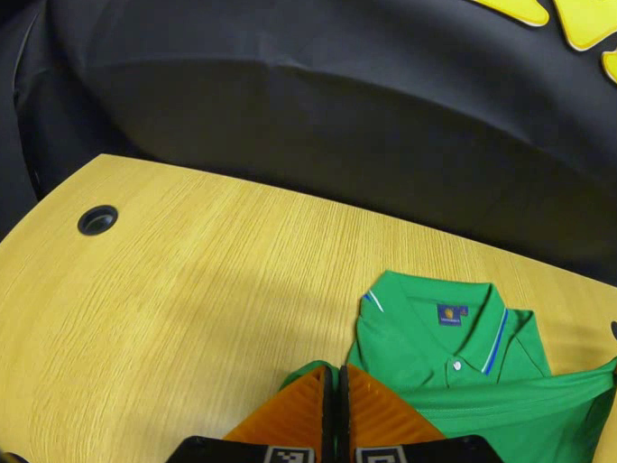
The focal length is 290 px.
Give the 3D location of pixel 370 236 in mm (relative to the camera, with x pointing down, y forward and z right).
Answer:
(7, 326, 71)

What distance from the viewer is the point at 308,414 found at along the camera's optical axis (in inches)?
3.54

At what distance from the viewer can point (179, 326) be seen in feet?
0.680

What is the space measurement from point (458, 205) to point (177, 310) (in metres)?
0.343

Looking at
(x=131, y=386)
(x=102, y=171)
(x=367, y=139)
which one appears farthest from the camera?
(x=102, y=171)

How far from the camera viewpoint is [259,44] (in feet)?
0.795

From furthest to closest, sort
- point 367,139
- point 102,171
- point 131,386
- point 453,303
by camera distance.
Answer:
point 102,171, point 367,139, point 453,303, point 131,386

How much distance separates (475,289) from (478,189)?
139 millimetres

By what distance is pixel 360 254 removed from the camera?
11.86 inches

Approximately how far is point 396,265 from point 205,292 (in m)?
0.197

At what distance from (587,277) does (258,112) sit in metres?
0.630

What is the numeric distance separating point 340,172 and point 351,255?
11.9cm

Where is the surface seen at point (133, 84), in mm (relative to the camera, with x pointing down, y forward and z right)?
(-227, 287, -240)

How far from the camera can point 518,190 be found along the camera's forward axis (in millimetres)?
288

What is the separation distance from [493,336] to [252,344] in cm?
23.5

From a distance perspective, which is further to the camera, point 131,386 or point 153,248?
point 153,248

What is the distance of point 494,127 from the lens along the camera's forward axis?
0.796 feet

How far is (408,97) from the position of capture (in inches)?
9.90

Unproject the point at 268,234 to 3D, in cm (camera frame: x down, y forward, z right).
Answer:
(0.3, 30.5, -4.3)

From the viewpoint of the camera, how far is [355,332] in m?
0.227

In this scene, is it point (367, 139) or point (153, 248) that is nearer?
point (153, 248)

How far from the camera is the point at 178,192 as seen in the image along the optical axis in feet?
1.099
